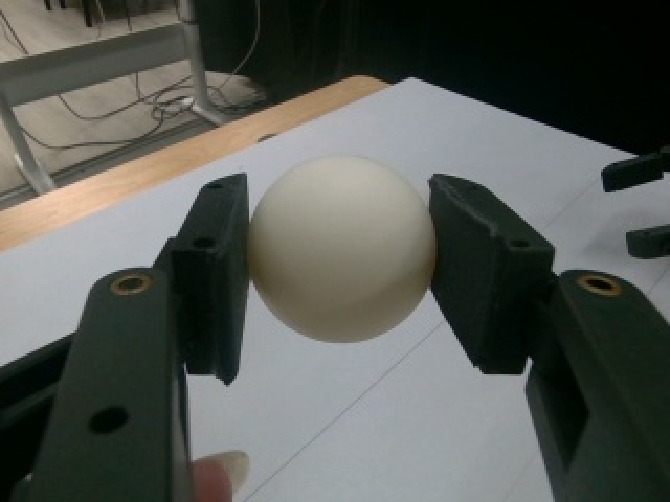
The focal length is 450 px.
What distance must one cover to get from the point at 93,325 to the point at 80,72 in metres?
1.876

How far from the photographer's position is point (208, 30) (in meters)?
1.909

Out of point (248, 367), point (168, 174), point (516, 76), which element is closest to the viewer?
point (248, 367)

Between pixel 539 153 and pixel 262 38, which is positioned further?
pixel 262 38

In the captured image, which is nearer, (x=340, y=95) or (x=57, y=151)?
(x=340, y=95)

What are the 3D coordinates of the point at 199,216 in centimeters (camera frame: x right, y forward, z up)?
(-2.8, 9.2, 0.7)

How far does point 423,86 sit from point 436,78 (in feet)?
3.010

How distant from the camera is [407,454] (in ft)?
0.842

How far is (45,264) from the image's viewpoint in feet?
1.166

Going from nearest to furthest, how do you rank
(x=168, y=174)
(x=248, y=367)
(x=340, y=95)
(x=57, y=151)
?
(x=248, y=367) < (x=168, y=174) < (x=340, y=95) < (x=57, y=151)

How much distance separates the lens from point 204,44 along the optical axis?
1.960 metres

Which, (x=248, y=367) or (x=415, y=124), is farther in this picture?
(x=415, y=124)

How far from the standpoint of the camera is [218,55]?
6.477 ft

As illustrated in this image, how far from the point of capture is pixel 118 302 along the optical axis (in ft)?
0.229

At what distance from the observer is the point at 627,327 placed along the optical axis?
69 mm

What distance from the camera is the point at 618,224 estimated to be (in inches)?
16.88

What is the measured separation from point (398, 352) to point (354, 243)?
0.735 feet

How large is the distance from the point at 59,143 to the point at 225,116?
2.327 feet

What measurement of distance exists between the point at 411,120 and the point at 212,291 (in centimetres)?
53.9

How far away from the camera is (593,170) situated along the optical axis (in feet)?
1.645

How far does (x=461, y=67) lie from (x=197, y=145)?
42.92 inches

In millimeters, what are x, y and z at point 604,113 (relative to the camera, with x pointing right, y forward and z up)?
(637, 1110, 326)

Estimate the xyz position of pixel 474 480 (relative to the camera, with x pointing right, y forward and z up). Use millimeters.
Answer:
(75, 248, -124)
